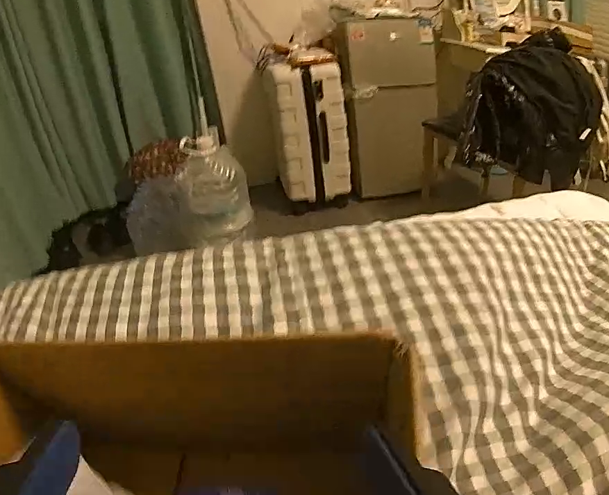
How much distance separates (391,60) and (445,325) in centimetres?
162.1

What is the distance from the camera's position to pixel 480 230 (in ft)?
1.260

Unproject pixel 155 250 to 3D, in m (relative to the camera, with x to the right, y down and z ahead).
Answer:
(-0.608, 0.007, 1.686)

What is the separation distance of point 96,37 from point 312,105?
1.108 m

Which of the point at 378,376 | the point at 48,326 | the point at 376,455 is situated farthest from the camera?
the point at 48,326

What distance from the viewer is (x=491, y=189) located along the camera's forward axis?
1848 mm

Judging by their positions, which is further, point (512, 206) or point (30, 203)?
point (30, 203)

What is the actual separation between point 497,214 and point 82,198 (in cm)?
205.9

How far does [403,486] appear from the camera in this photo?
0.087 meters

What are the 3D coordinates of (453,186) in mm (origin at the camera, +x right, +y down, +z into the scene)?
(716, -302, 1950)

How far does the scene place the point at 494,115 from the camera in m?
1.107

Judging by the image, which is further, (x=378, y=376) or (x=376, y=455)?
(x=378, y=376)

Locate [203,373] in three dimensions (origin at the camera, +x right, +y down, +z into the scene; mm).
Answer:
(-43, 55, 177)

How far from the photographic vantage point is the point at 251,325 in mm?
320

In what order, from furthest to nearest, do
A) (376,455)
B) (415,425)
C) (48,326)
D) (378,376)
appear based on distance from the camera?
(48,326) > (378,376) > (415,425) > (376,455)

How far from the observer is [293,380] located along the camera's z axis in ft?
0.581

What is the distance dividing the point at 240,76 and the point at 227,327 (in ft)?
6.096

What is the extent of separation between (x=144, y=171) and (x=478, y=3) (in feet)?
6.270

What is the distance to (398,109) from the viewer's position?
5.746ft

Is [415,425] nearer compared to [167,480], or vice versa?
[415,425]

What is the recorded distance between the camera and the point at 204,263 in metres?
0.375

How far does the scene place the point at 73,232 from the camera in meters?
1.912

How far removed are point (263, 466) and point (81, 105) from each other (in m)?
2.115
